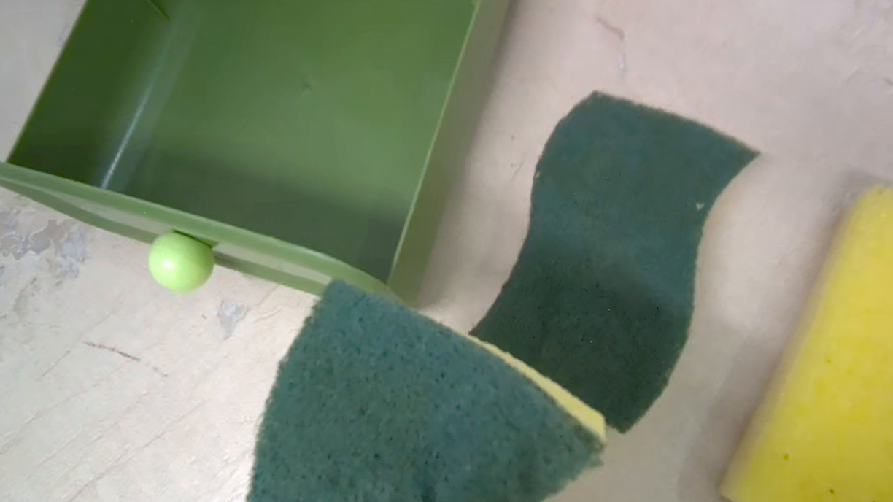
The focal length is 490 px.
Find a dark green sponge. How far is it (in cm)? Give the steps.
Position in the image: (592, 310)
Opposite edges: (529, 226), (692, 290)
Apparent span = √((692 − 529)² + (290 − 226)²) = 175 px
Real span ≈ 6.2 cm
Distance from the camera = focal length × real span / apparent span = 490 × 6.2 / 175 = 17.4 cm
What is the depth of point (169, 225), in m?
0.17
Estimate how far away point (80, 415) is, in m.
0.24
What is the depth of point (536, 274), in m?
0.18
